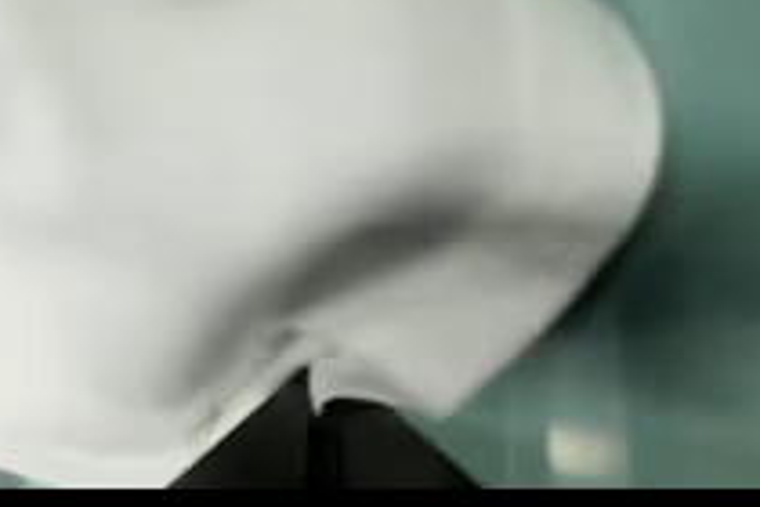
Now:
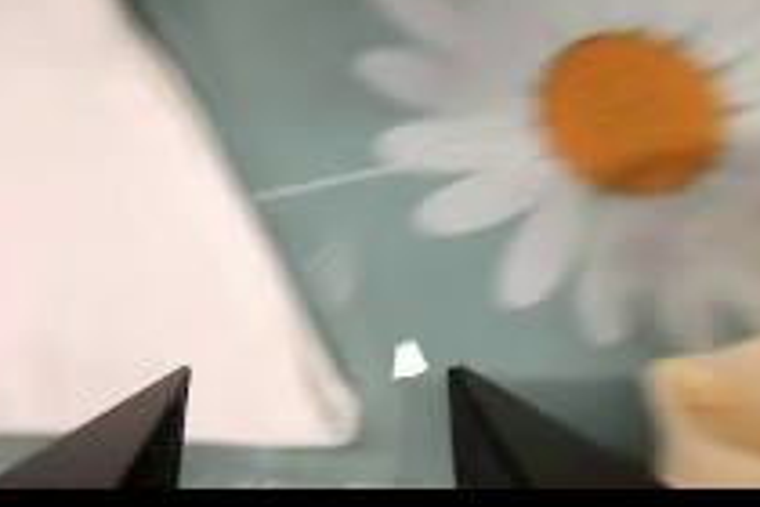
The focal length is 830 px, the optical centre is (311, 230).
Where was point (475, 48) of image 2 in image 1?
out of view
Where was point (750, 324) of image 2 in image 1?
out of view
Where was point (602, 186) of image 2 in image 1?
out of view
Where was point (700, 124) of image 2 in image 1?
out of view
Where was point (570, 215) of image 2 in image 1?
out of view
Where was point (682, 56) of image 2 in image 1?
out of view
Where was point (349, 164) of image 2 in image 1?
out of view
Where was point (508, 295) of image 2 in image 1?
out of view
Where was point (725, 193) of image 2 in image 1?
out of view
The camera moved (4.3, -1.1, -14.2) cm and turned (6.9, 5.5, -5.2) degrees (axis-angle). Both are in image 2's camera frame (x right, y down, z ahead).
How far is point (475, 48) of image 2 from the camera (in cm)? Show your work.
Same point in image 1: out of view, so can't triangulate
Estimated depth ≈ 18.0 cm
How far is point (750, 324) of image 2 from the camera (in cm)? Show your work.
Same point in image 1: out of view, so can't triangulate
Estimated depth ≈ 18.2 cm
